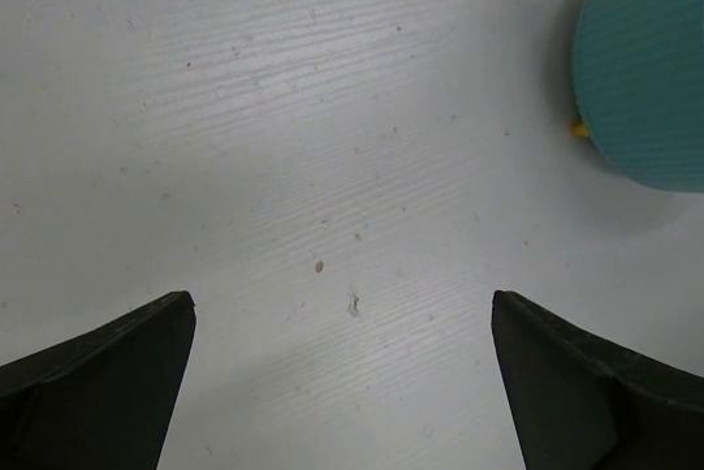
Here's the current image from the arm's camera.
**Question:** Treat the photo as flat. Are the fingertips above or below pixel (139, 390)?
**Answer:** above

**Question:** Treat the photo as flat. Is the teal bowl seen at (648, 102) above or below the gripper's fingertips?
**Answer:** above

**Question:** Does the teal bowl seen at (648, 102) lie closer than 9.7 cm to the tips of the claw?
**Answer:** no

